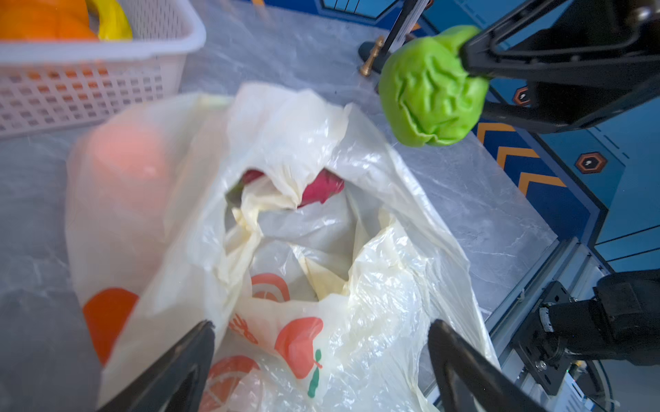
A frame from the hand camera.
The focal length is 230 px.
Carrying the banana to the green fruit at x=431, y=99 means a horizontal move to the right in the frame.
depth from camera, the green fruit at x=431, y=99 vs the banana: closer
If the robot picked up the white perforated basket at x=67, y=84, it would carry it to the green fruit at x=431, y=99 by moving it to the right in the frame.
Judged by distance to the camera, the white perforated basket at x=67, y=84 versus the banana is closer.
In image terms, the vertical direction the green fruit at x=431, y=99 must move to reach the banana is up.
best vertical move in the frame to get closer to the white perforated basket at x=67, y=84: up
